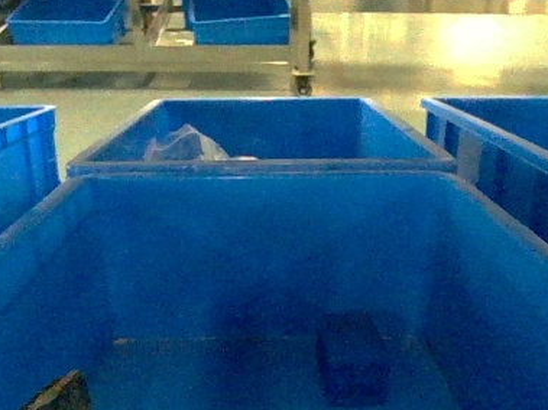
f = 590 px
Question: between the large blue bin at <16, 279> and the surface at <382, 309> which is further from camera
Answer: The surface at <382, 309>

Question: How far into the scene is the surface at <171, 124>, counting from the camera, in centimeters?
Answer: About 95.3 cm

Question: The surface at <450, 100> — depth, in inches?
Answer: About 37.4 in

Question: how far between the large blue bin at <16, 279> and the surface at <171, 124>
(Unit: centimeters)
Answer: About 63.8 cm

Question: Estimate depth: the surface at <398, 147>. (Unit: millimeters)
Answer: About 687 mm

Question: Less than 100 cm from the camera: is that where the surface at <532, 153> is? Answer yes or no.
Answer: Yes

